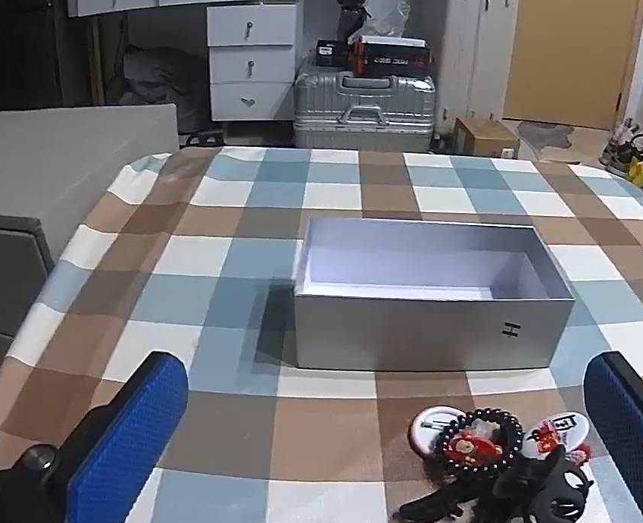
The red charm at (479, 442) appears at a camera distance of 23.0 centimetres.
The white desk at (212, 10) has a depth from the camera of 152.5 centimetres.
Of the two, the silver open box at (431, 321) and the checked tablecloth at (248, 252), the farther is the checked tablecloth.
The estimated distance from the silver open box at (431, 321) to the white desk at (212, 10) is 164.4 centimetres.
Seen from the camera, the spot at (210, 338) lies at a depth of 33.7 centimetres.
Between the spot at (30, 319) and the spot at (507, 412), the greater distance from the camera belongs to the spot at (30, 319).
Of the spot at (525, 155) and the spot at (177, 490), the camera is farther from the spot at (525, 155).
